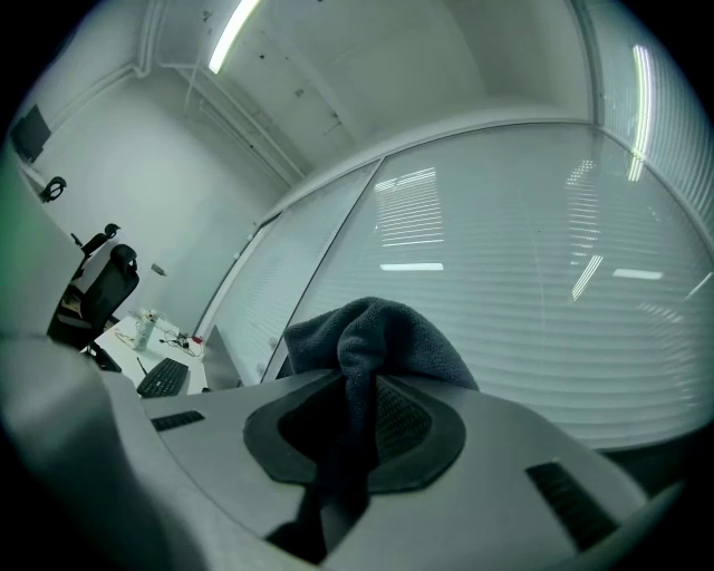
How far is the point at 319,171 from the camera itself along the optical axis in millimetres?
2060

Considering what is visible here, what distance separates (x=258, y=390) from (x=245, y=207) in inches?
125.62

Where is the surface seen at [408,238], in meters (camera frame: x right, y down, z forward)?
(0.145, -0.131, 0.461)

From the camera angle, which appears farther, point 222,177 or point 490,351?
point 222,177

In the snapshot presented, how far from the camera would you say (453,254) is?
13.90 inches

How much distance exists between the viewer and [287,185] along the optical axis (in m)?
2.857

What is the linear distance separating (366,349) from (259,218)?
3188 mm

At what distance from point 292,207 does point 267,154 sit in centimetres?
188.3

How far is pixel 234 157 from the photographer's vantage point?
2086mm

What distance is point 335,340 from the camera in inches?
4.00

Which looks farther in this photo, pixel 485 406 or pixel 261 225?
pixel 261 225

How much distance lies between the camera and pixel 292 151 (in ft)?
7.861

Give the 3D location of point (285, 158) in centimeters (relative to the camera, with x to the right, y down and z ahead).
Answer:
(-127.0, -217.9, 240.4)

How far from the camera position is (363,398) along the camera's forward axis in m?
0.087

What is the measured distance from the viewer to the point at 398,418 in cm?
6.7

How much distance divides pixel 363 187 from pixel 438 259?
0.664 metres

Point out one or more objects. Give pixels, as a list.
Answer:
- black office chair (103, 289)
- white ceiling (367, 56)
- tube lamp (234, 34)

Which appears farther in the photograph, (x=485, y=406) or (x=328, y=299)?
(x=328, y=299)
